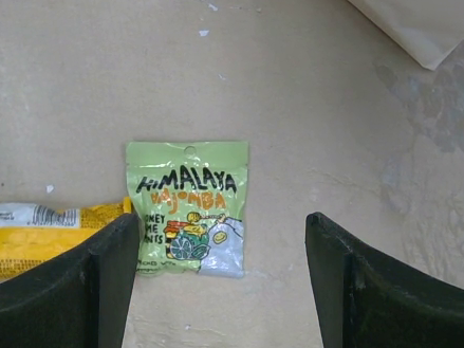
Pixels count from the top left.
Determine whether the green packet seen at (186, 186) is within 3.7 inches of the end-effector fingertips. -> No.
